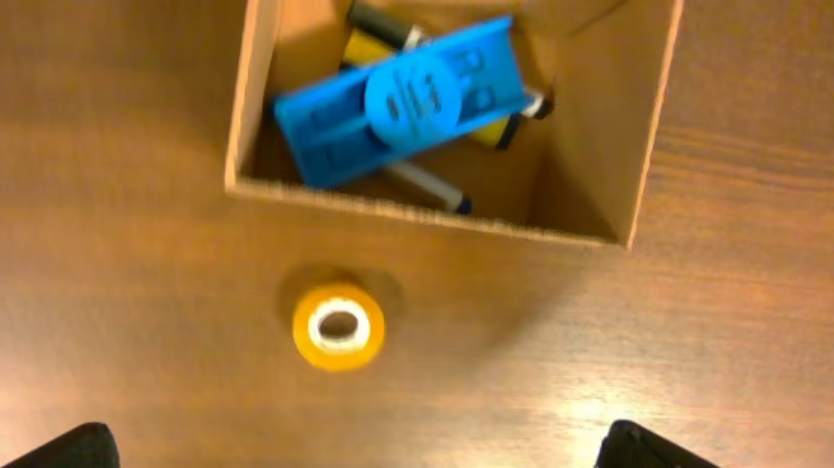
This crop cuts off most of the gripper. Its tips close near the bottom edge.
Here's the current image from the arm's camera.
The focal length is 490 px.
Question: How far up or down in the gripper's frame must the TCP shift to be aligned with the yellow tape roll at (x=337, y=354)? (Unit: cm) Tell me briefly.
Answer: The gripper should go 10.9 centimeters down.

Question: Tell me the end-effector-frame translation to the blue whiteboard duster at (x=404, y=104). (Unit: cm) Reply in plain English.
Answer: 2.2 centimeters to the right, 3.7 centimeters up and 21.1 centimeters forward, gripper frame.

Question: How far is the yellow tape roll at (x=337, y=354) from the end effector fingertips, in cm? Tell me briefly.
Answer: It measures 21.5 centimeters.

